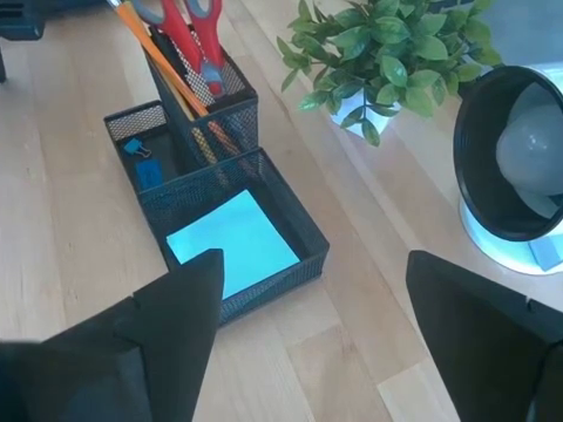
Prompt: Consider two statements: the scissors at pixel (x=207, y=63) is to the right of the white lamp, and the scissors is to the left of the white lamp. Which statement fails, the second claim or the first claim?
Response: The first claim

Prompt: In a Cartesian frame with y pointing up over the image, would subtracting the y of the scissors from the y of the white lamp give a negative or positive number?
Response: Negative

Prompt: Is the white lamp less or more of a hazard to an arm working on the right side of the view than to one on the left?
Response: More

